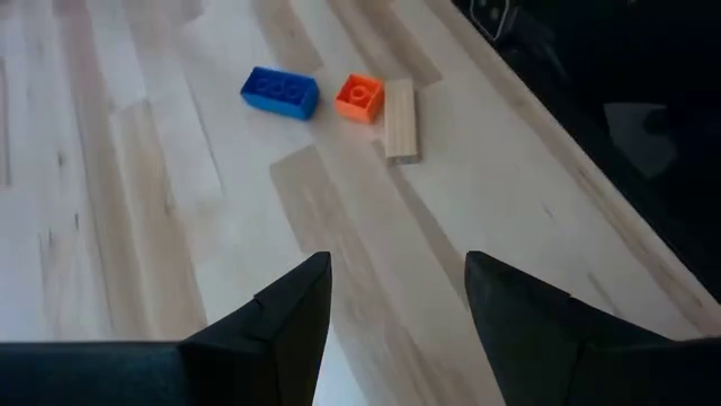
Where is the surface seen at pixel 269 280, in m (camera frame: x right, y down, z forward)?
(-0.073, 0.057, 0.284)

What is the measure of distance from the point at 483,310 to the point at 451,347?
17.1cm

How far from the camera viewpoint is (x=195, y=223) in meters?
0.312

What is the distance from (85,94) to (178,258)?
0.789 feet

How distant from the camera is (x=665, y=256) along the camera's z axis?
24.7cm

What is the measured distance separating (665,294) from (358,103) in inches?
10.29

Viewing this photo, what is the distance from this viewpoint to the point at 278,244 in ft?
0.963

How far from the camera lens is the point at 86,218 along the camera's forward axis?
33.2 cm

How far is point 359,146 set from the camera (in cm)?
31.6

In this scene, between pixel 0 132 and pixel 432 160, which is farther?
pixel 0 132

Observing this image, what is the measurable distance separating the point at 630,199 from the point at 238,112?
0.338 meters

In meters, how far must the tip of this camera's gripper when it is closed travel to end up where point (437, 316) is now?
0.162

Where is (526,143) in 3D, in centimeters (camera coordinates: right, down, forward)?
(13.1, -5.1, 29.3)

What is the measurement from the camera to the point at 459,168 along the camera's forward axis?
29.4 centimetres

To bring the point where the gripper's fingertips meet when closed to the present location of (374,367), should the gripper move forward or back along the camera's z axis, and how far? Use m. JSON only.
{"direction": "forward", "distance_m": 0.140}

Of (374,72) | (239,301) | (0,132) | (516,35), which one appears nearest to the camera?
(239,301)

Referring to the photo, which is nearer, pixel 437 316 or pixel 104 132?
pixel 437 316

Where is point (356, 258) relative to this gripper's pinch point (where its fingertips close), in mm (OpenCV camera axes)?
(-15, 20, 170)

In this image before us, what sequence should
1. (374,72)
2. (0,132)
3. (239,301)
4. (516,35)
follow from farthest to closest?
(0,132) → (374,72) → (516,35) → (239,301)

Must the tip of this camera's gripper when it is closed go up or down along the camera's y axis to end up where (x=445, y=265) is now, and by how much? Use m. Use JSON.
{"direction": "down", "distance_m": 0.024}

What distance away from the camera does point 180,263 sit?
0.985ft

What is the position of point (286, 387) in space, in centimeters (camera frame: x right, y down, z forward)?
(-1.4, 3.3, 6.6)

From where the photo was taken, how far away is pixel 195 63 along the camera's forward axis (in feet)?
1.261

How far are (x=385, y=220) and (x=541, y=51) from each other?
196 mm

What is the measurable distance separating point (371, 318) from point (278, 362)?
0.208 metres

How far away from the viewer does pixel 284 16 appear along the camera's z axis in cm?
39.0
